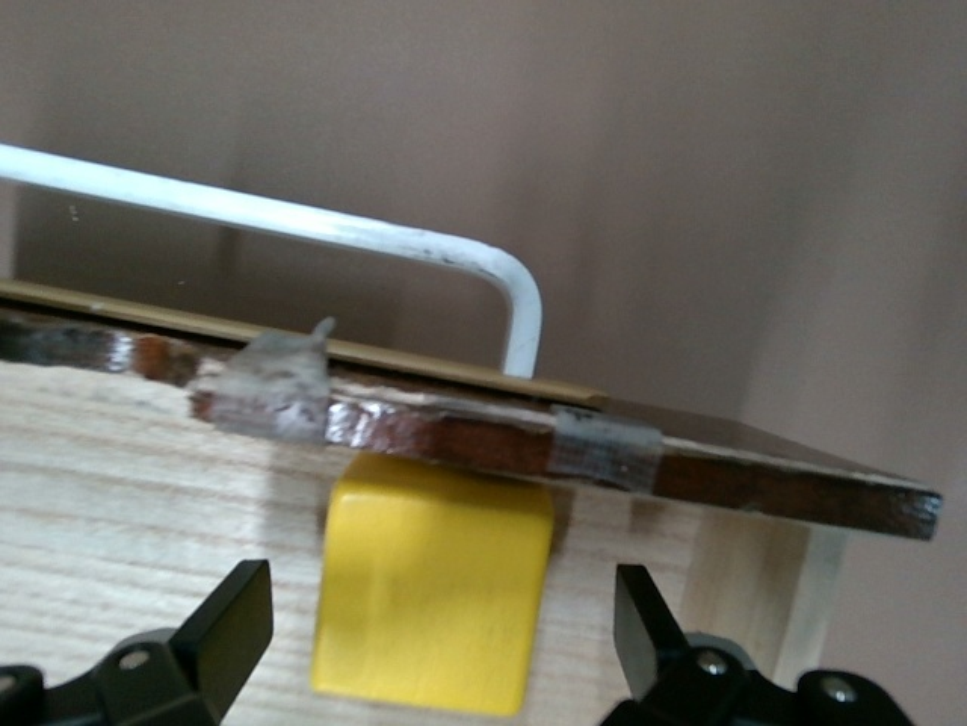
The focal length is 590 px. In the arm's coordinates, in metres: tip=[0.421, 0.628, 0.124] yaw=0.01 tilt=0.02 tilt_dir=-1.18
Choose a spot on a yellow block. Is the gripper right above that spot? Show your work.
Yellow block: pixel (438, 551)
Going straight down, the gripper lands at: (448, 578)
Offset right in the image ~ 0.000 m
Offset up in the image ~ 0.023 m
Image right, in the arm's axes = (cos(yaw), sin(yaw)) = (cos(0.01), sin(0.01)) = (1.000, 0.010)
Image up, in the arm's axes = (-sin(yaw), cos(yaw)) = (-0.010, 1.000)
Move = offset right * image right + offset up * image up = 0.000 * (1.000, 0.010) + 0.023 * (-0.010, 1.000) = (0.000, 0.023) m
Goal = tip + move = (0.421, 0.628) + (0.000, 0.023) = (0.421, 0.651) m
Length of the move = sqrt(0.000**2 + 0.023**2) = 0.023 m
Lined up (within 0.02 m)? 0.023 >= 0.02, so no
